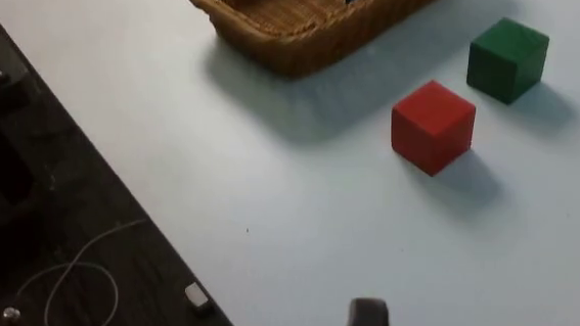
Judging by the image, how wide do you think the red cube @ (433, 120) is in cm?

7.4

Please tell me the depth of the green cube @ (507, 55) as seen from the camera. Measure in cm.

54.4

